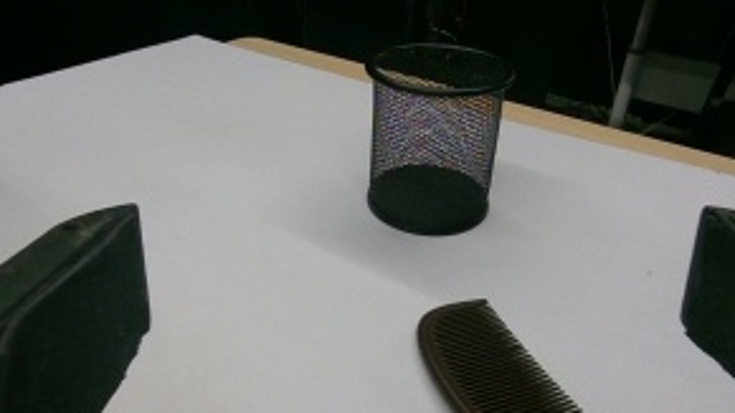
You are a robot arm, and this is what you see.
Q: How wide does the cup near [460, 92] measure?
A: Approximately 74mm.
